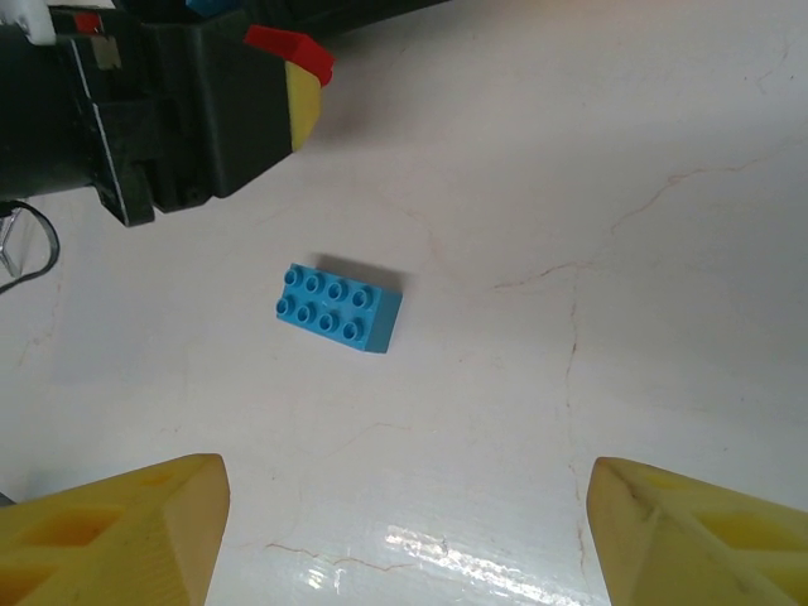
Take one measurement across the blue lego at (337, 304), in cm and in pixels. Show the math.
Real size ~ 3.1 cm
Opposite edges: (329, 337), (345, 278)
Size in the image = sqrt((345 - 329)**2 + (337 - 278)**2) = 61 px
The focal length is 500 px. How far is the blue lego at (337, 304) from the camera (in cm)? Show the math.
Depth = focal length * real size / size in the image = 500 * 3.1 / 61 = 25.4 cm
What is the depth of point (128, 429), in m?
0.361
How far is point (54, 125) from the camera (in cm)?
16.2
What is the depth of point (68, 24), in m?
0.161
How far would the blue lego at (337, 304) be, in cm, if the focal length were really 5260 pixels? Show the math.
Depth = focal length * real size / size in the image = 5260 * 3.1 / 61 = 267.3 cm
